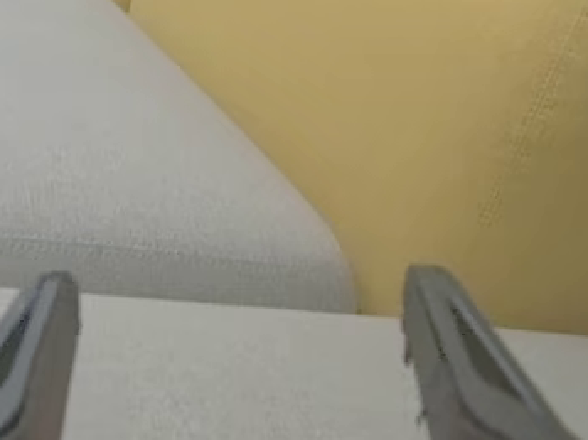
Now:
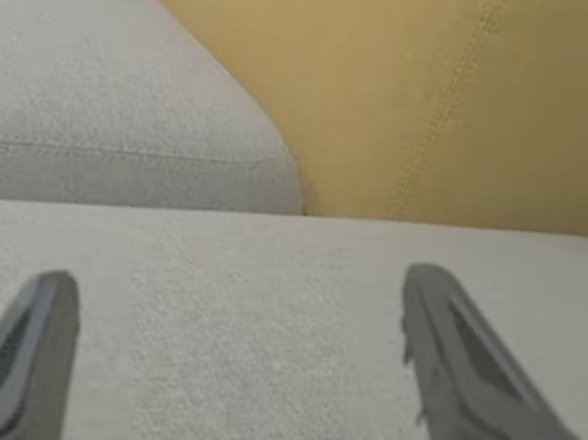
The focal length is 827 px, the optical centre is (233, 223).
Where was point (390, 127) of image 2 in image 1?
[436, 238]
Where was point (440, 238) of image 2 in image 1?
hidden
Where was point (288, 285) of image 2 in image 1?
[333, 371]
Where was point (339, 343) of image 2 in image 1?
[373, 418]
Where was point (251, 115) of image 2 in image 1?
[312, 225]
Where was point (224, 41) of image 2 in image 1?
[291, 157]
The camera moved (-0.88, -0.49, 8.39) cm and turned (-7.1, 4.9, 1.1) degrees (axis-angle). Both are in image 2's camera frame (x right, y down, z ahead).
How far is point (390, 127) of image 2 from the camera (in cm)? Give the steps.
In image 1: (436, 238)
Lens distortion: small
With the camera's turn undone = (436, 238) rotated by (7.1, -4.9, -1.1) degrees = (362, 133)
Parallax in x = 362 − 390 = -28 px
Pixels from centre = 362 − 233 = 129 px
Depth = (focal length × move right − pixels from centre × move ahead) ÷ parallax = (827 × (-0.88) − 129 × 8.39) ÷ (-28) = (-727.76 − 1082.31) ÷ (-28) = -1810.07 ÷ (-28) = 64.6 cm
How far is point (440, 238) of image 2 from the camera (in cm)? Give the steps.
In image 1: hidden, so can't triangulate
Estimated depth ≈ 50.4 cm
